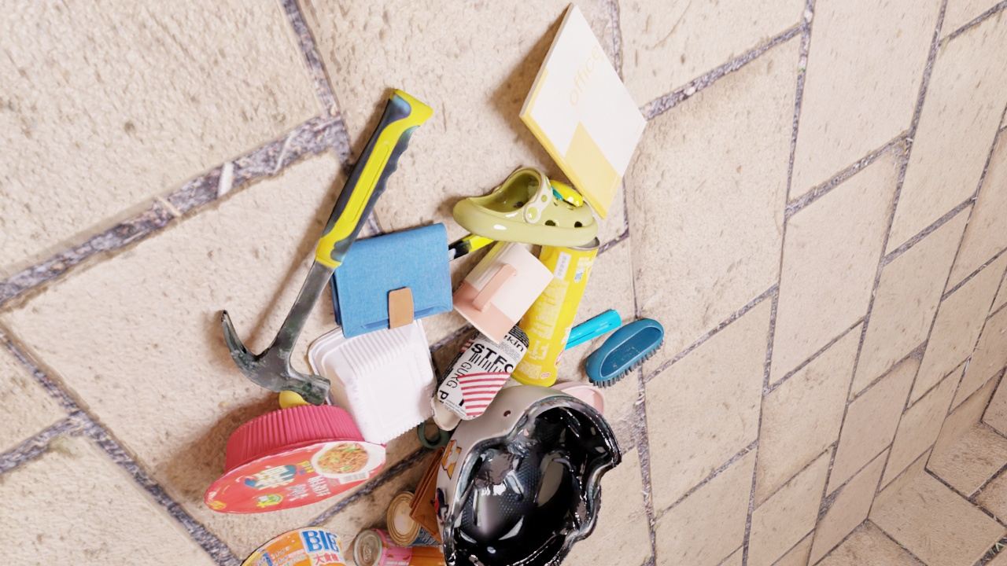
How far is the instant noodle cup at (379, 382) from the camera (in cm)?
85.1
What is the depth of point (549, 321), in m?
0.904
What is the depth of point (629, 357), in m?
1.075
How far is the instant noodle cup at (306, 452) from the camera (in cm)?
79.2
